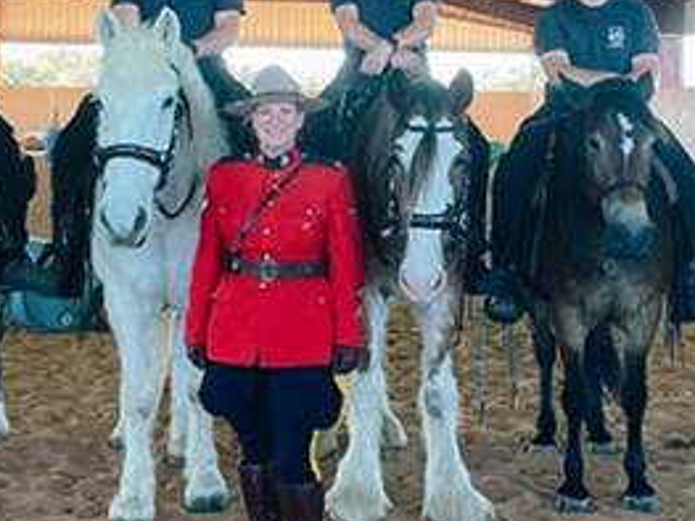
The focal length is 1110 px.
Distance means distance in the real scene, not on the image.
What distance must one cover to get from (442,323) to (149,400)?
1.21 metres

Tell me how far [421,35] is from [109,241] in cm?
164

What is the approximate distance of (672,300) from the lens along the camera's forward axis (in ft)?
15.5

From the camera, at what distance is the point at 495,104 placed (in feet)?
111

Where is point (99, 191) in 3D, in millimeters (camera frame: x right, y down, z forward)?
(-870, -255, 4052)

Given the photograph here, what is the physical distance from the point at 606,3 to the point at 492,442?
2240 mm

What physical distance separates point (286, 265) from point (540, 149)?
171cm

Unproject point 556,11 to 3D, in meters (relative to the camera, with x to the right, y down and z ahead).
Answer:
(0.96, -1.14, 4.93)

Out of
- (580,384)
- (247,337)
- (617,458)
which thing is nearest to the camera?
(247,337)

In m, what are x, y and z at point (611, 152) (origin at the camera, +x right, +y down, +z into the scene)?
(0.98, -0.40, 4.00)

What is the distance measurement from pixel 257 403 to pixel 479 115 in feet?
100

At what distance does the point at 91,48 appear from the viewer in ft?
120

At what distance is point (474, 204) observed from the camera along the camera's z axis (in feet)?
14.9

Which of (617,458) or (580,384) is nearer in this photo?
(580,384)

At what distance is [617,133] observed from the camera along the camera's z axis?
4.01m

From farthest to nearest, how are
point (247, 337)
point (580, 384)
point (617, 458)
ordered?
point (617, 458) → point (580, 384) → point (247, 337)

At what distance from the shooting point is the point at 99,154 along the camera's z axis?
12.9 feet

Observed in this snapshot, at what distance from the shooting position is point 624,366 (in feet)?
14.7

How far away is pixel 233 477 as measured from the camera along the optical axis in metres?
5.20

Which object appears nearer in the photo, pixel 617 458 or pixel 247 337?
pixel 247 337

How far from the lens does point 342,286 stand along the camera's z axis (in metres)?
3.49

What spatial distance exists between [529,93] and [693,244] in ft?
100.0
